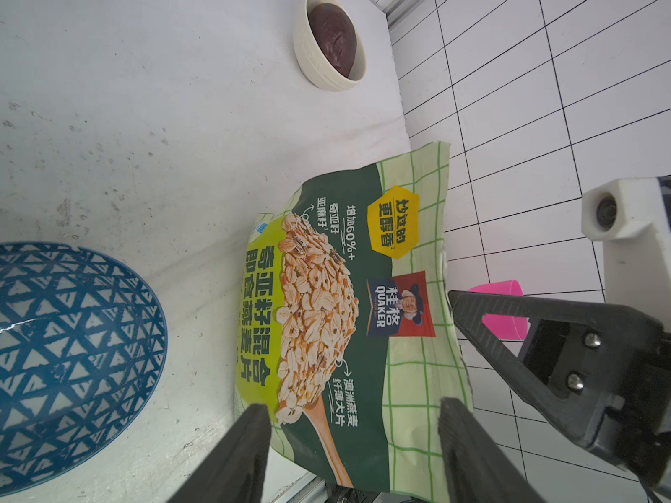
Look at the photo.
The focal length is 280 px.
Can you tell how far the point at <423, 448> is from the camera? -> ~0.164 m
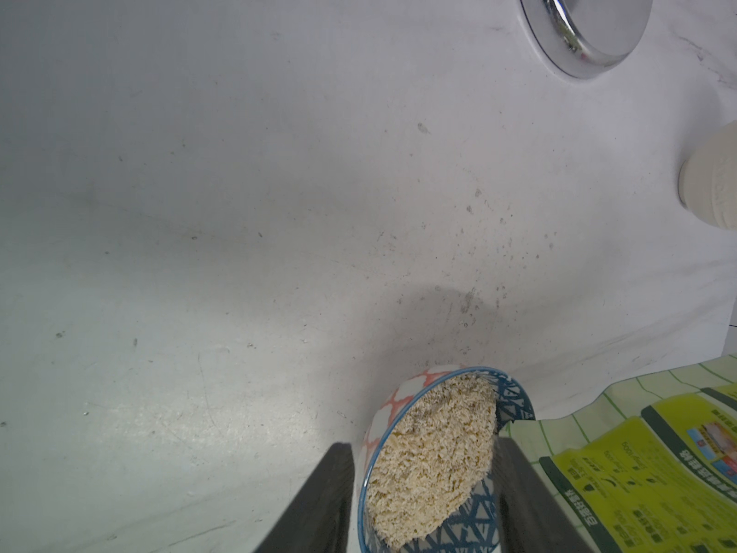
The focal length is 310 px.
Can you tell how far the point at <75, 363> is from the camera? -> ~0.146 m
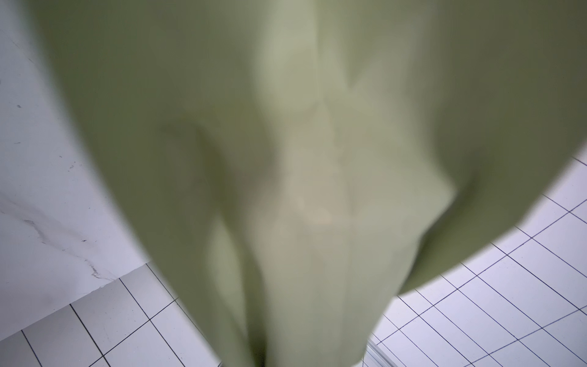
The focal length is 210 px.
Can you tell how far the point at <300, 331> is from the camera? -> ~0.071 m
